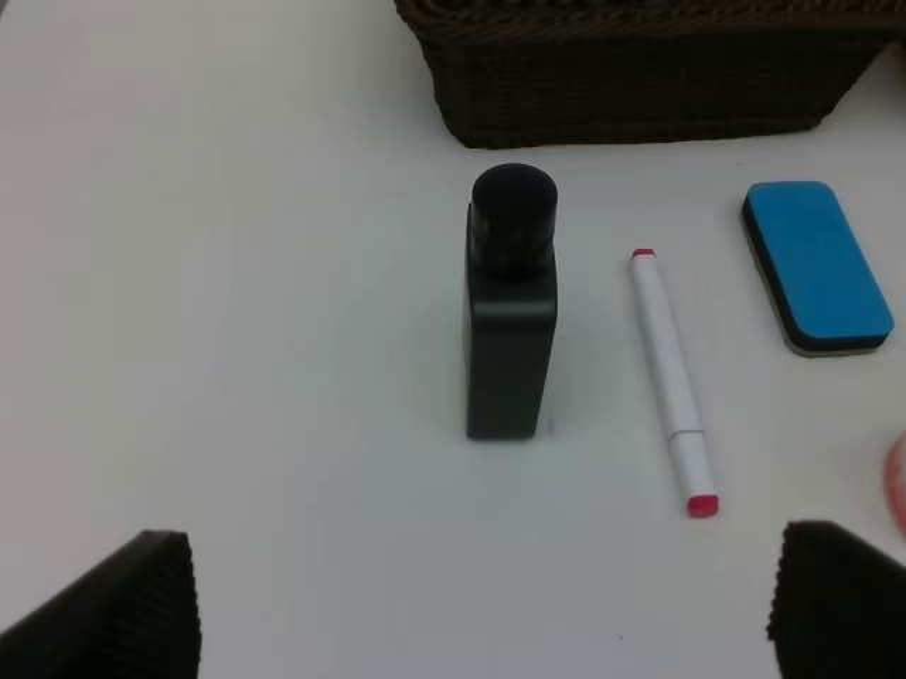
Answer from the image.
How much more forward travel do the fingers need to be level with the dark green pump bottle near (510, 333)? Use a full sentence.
Along where the gripper points, the separation between its tips and the dark green pump bottle near (510, 333) is 209 millimetres.
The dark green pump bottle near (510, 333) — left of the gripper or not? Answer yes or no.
No.
